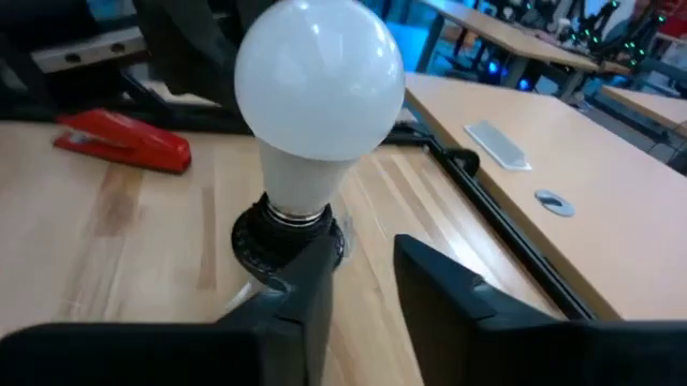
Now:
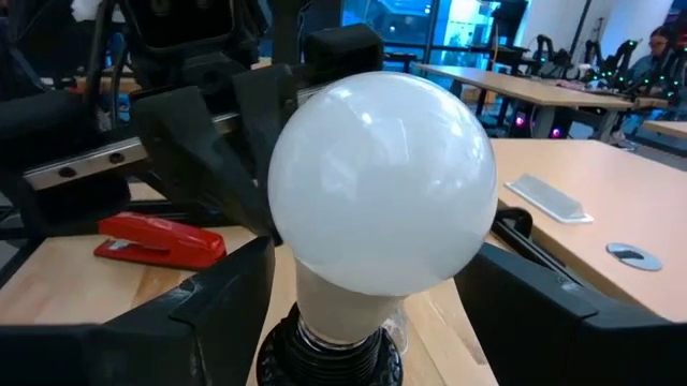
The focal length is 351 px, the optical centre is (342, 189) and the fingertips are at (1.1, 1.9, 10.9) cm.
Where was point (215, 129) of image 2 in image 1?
[217, 27]
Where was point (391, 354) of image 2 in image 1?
[338, 236]
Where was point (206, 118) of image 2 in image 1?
[209, 16]
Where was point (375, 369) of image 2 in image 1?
[325, 234]
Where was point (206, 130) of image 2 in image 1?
[208, 28]
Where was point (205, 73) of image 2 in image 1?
out of view
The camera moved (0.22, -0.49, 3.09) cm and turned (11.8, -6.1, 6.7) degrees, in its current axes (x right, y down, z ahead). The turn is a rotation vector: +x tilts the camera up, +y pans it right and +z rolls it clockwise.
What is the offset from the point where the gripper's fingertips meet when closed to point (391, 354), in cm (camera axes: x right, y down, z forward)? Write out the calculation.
Same point in image 1: (338, 236)
Lens distortion: small
With the camera's turn undone = (338, 236) rotated by (-11.8, 6.1, -6.7) degrees = (387, 311)
Parallax in y = 311 - 354 = -43 px
Pixels from centre = 311 - 189 = 122 px
Depth = (focal length * move down - pixels from centre * move ahead) / parallax = (351 * (-0.49) - 122 * 3.09) / (-43) = (-171.99 - 376.98) / (-43) = -548.97 / (-43) = 12.8 cm
Right of the camera = (x - centre x) * depth / focal length = (391 - 342) * 12.8 / 351 = 1.8 cm
Down from the camera = (y - centre y) * depth / focal length = (354 - 189) * 12.8 / 351 = 6.0 cm
From the fingertips = (right, down, depth) - fingertips = (1.8, 6.0, 12.8) - (1.1, 1.9, 10.9) = (0.7, 4.1, 1.9) cm
Between the fingers? no
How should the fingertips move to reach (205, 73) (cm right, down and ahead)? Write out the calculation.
Same point in image 1: out of view, so can't triangulate
Depth ~ 16.9 cm
Right of the camera = (x - centre x) * depth / focal length = (205 - 342) * 16.9 / 351 = -6.6 cm
Down from the camera = (y - centre y) * depth / focal length = (73 - 189) * 16.9 / 351 = -5.6 cm
From the fingertips = (right, down, depth) - fingertips = (-6.6, -5.6, 16.9) - (1.1, 1.9, 10.9) = (-7.7, -7.5, 6.0) cm
Between the fingers? no
